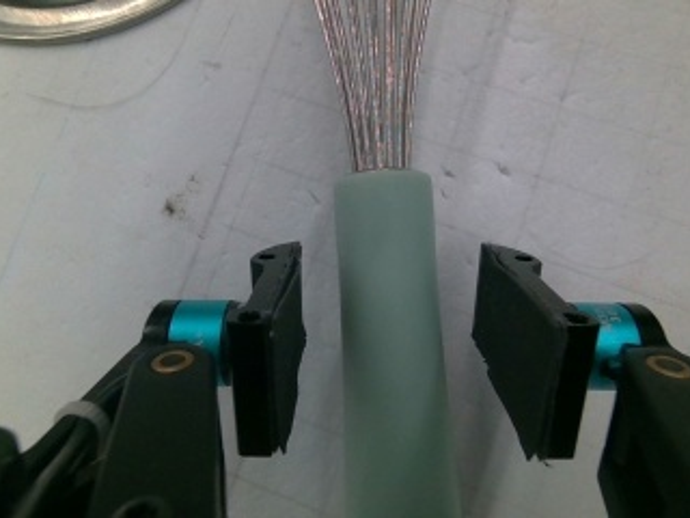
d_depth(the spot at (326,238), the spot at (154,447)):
7.1 cm
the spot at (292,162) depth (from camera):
12.5 cm
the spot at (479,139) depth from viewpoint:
12.2 cm
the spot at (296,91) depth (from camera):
12.7 cm
